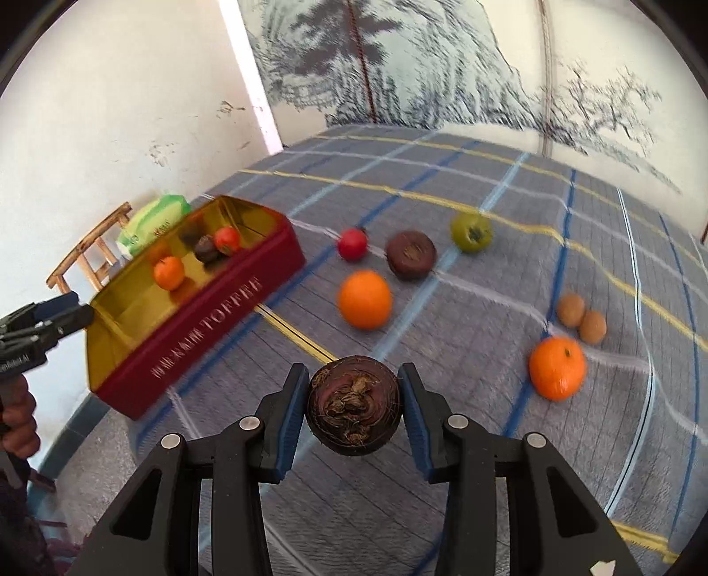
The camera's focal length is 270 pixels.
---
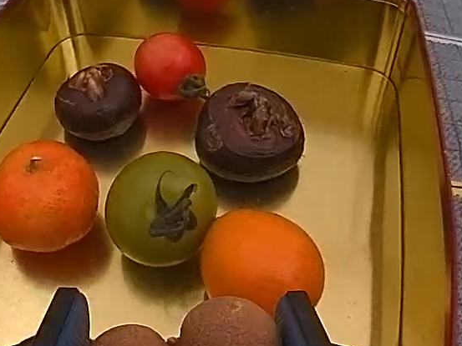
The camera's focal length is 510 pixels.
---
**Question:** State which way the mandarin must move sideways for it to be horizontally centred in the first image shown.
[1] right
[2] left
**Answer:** 2

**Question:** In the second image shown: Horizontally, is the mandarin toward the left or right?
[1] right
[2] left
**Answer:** 2

